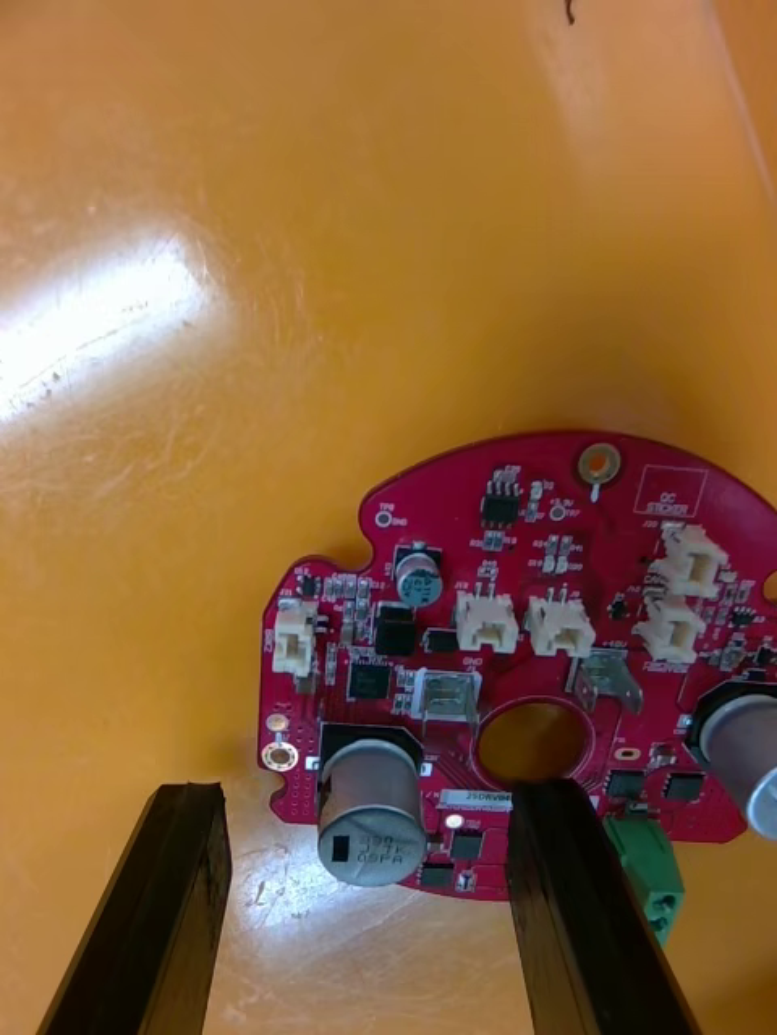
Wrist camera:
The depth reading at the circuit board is 9.6 centimeters.
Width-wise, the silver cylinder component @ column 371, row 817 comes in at 1.4 centimeters.
